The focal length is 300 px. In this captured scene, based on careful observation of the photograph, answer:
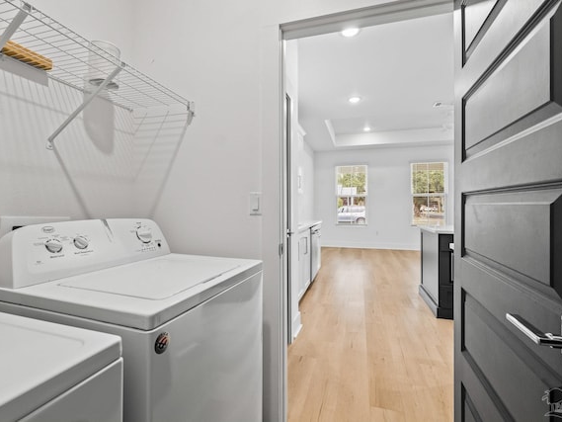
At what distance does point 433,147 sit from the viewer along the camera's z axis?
23.0 ft

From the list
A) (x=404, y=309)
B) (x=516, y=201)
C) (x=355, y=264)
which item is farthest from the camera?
(x=355, y=264)

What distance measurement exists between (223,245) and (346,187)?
21.5ft

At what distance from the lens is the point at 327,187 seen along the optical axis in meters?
7.82

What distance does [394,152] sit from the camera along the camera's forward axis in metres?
7.28

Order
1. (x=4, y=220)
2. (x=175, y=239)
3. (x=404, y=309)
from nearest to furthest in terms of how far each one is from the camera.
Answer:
(x=4, y=220) < (x=175, y=239) < (x=404, y=309)

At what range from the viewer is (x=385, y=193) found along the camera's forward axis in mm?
7374

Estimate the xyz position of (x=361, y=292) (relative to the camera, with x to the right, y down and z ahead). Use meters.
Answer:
(1.04, 1.05, 3.85)

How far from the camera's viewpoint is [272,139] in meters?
1.40

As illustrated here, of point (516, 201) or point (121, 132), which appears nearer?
point (516, 201)

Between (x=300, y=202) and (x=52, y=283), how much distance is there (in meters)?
5.01

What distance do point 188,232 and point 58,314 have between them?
80 cm

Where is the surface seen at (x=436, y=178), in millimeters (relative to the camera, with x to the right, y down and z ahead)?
(3662, -769, 7001)

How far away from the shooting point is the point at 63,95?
1299 mm

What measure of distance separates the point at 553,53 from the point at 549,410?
72 cm

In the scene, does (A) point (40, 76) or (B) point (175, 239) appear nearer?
(A) point (40, 76)

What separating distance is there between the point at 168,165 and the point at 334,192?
21.2 feet

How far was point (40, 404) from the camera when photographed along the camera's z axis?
467 mm

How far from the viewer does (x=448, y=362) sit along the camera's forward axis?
7.05 feet

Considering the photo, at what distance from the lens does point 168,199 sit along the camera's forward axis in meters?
1.60

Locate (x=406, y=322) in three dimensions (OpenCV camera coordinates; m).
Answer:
(1.21, 1.08, 2.86)

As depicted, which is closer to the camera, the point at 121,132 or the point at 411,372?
the point at 121,132

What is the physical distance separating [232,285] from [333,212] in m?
6.92
